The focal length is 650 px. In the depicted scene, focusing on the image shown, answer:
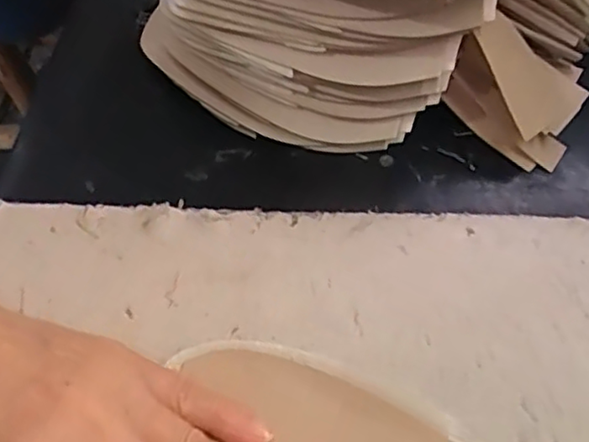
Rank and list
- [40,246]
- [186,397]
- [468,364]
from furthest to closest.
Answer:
[40,246], [468,364], [186,397]

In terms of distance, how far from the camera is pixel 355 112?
34.8 centimetres

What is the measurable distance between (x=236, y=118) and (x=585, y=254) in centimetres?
19.6

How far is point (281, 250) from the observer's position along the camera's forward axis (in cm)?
30.0

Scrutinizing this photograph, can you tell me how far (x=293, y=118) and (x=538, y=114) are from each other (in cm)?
13.4

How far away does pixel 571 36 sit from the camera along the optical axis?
372 millimetres

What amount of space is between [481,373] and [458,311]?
0.029 metres

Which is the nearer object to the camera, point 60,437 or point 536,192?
point 60,437

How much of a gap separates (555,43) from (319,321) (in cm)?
21.9

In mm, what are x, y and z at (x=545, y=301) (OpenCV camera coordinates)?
(110, 35, 285)

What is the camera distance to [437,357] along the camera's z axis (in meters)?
0.271

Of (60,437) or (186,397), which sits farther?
(186,397)

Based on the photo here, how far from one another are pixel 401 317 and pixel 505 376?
4.8 cm

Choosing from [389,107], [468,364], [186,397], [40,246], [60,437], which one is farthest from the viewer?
[389,107]

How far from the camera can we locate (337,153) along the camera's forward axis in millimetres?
366

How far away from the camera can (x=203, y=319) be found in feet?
0.921

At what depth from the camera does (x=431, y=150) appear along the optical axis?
370 mm

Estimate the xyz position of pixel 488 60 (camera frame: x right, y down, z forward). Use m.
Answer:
(0.102, -0.084, 0.336)

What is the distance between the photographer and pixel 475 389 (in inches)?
10.33

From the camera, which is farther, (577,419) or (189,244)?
(189,244)

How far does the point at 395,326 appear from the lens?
0.278 metres

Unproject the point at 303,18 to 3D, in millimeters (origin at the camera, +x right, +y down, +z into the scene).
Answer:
(5, -99, 316)

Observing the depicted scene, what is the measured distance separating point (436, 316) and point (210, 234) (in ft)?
0.354
